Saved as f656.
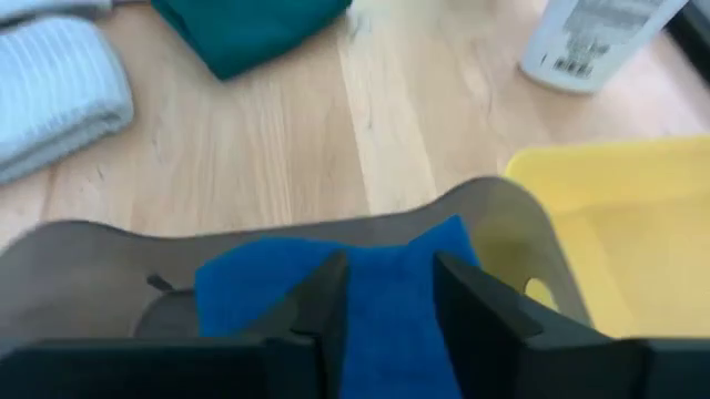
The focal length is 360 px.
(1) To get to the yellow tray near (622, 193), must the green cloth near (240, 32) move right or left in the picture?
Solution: Right
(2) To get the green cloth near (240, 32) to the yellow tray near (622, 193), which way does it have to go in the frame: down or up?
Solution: Down
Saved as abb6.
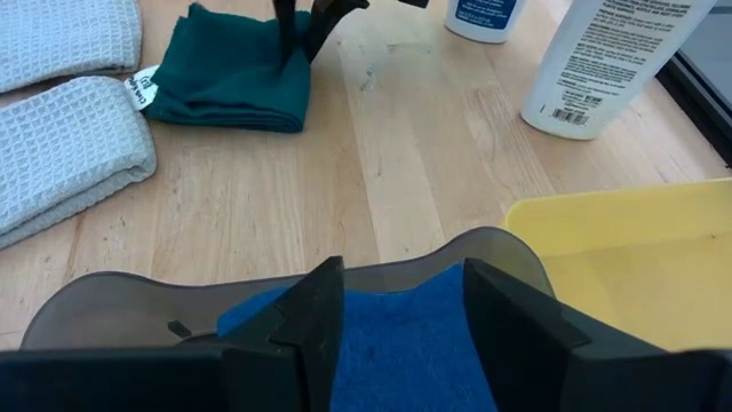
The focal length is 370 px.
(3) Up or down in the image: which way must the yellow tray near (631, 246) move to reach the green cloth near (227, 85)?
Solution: Up
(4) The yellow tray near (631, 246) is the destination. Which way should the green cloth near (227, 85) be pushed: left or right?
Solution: Right
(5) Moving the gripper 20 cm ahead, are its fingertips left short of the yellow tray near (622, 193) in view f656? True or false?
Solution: False
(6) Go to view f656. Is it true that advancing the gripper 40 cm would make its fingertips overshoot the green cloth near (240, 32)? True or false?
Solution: True
